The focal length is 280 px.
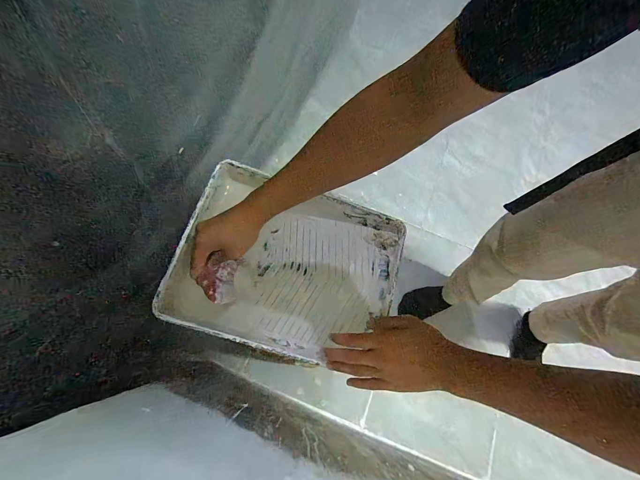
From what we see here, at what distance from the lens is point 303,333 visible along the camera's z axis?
1.562 ft

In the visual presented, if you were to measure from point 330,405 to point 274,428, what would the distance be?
34.3 cm

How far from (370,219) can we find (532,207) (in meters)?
0.289

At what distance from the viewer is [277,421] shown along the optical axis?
58.9 cm

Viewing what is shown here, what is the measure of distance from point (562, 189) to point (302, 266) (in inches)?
17.39

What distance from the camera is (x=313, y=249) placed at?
1.710ft

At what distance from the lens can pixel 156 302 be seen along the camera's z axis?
403 mm

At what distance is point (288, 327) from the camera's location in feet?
1.565

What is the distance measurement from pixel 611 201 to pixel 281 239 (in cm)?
50.0

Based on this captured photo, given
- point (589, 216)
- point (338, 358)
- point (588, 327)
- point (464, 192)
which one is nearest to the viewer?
point (338, 358)

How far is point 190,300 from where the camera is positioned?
44.2cm

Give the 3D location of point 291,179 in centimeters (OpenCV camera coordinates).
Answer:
(-3.5, -7.5, 35.3)

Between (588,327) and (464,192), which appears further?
(464,192)

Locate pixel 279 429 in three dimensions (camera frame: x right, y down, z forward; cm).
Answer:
(-7.9, 37.1, 55.7)

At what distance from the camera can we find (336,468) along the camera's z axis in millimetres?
488

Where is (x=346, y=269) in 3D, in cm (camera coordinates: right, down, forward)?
(4.7, 5.3, 51.7)

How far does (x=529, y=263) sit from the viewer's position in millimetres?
563

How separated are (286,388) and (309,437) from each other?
0.280 m

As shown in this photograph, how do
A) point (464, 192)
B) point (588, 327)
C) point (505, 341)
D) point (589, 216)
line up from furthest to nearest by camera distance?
point (464, 192) > point (505, 341) > point (588, 327) > point (589, 216)

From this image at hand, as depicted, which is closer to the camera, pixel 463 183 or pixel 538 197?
pixel 538 197

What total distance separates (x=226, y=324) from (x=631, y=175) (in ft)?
1.993

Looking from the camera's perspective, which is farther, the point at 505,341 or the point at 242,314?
the point at 505,341

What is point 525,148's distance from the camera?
3.208 feet
